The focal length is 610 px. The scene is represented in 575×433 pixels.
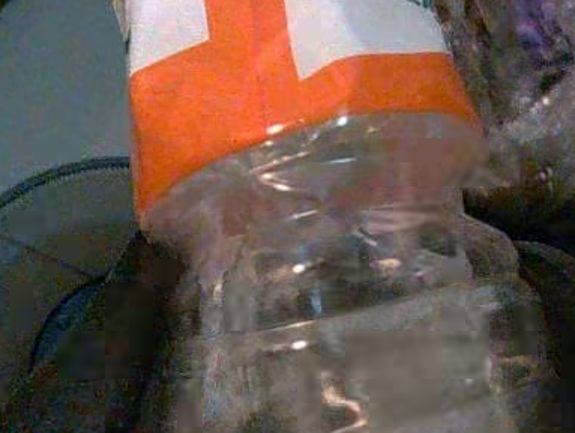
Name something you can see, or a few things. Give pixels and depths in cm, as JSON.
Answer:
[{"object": "plastic bottle", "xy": [298, 152], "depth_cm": 7.4}]

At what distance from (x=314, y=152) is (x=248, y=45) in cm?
1.7

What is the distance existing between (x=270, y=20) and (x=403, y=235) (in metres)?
0.03

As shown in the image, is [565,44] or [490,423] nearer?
[490,423]

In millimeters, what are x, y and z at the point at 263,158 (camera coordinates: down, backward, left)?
(-7, -75, 3)

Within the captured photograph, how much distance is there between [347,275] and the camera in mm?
76

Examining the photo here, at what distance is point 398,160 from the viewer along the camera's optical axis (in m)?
0.08

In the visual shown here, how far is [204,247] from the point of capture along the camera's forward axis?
81mm

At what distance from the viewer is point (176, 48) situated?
8.2 cm

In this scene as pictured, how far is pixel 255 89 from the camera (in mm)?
76

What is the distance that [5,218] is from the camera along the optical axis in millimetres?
428

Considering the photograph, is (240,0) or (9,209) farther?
(9,209)

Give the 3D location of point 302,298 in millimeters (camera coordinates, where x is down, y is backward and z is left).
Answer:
(10, -75, -2)

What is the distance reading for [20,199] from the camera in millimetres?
422

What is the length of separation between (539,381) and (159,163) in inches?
2.22

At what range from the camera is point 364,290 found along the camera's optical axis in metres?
0.07
